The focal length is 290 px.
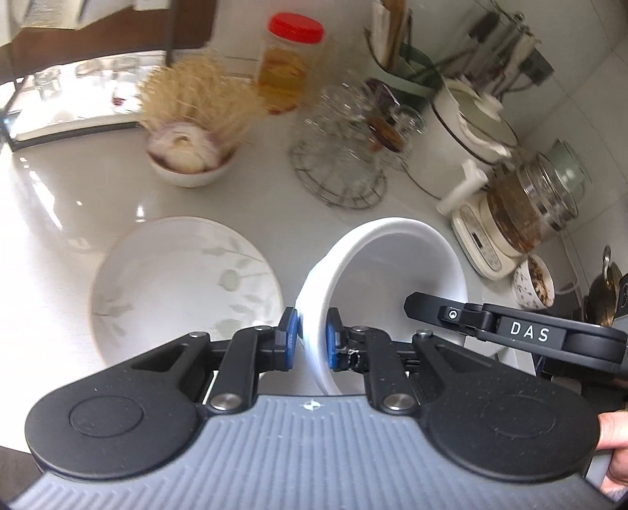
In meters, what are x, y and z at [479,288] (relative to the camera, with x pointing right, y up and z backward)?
(0.302, -0.078, -0.473)

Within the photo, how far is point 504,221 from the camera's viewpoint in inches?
18.25

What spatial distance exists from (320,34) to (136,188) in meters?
0.357

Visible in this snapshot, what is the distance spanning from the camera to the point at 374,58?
0.423 metres

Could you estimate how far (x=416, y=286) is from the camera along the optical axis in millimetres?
192

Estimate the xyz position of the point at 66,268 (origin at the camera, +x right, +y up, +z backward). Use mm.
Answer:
(-282, -26, -247)

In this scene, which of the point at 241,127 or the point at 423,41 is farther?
the point at 423,41

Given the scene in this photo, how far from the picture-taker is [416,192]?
1.705ft

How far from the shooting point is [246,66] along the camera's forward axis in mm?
475

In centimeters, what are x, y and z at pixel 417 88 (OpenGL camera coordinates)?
(19.5, 29.5, -47.1)

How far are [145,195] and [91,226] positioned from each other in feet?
0.268

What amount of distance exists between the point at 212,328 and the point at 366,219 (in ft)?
0.898

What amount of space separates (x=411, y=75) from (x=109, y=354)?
599 millimetres

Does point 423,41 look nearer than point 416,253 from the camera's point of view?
No

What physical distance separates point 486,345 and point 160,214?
0.534 m

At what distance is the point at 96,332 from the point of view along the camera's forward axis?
199 mm

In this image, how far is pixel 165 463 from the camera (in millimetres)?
37

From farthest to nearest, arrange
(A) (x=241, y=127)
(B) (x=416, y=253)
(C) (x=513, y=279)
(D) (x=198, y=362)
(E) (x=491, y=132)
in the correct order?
(C) (x=513, y=279) > (E) (x=491, y=132) > (A) (x=241, y=127) > (B) (x=416, y=253) > (D) (x=198, y=362)

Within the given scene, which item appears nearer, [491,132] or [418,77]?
[491,132]

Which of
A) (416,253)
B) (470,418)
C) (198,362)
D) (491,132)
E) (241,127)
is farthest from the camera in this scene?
(491,132)

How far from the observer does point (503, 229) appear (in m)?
0.470

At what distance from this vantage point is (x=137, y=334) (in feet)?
0.797

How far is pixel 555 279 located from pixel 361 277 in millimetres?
811
